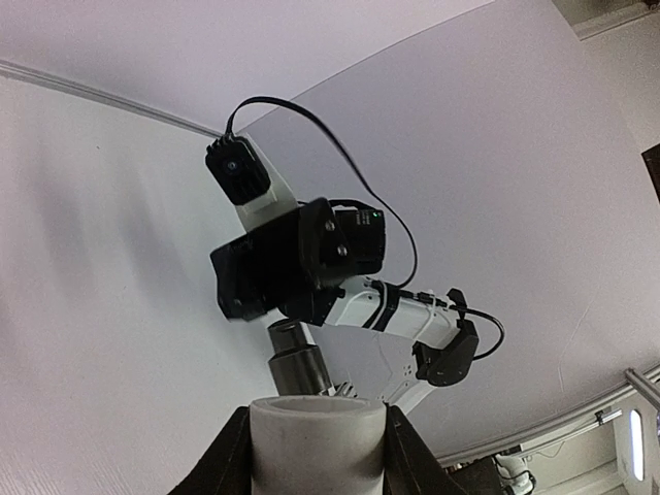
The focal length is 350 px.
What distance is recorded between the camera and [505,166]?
0.726 meters

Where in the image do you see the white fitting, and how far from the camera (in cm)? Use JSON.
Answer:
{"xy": [315, 425], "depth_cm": 7.3}

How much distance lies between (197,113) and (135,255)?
441mm

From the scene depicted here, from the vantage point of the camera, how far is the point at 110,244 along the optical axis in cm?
42.8

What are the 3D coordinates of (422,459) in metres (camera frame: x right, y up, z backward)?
(0.022, -0.048, -0.065)

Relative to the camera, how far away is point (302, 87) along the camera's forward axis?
850mm

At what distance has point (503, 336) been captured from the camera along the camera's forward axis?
0.737 meters

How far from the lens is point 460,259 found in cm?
77.2

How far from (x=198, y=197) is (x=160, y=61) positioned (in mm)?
278

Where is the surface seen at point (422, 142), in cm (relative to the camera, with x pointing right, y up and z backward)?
(24.0, 23.4, -79.2)

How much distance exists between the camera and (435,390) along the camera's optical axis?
31.20 inches

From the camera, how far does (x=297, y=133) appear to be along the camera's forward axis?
35.10 inches

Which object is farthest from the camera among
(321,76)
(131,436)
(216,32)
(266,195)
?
(321,76)

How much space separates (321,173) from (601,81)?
2.554 feet

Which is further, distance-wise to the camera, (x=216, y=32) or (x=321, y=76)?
(x=321, y=76)

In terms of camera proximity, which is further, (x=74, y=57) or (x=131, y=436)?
(x=74, y=57)

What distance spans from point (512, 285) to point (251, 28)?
0.781m

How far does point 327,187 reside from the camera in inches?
34.31
